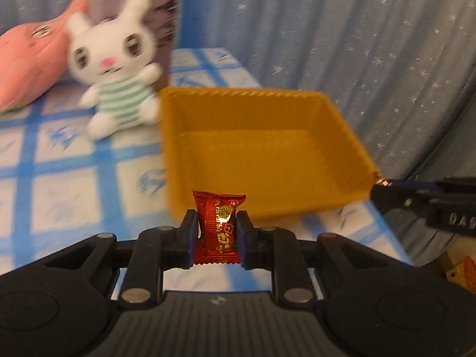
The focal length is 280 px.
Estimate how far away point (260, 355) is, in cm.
4.2
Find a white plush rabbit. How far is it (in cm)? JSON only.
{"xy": [114, 70], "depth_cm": 33.7}
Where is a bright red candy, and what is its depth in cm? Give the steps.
Position in the image: (218, 226)
Endpoints: (219, 194), (219, 263)
Size in pixels = 263 - 194 = 69 px
Real size ≈ 3.7 cm
Distance from the camera = focal length · real size / size in pixels = 280 · 3.7 / 69 = 15.0 cm
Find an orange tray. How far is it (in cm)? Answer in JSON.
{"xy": [262, 152], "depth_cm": 41.7}
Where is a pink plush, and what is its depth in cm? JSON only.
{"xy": [28, 62], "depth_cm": 34.5}
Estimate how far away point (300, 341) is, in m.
0.045
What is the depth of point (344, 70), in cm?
78.6
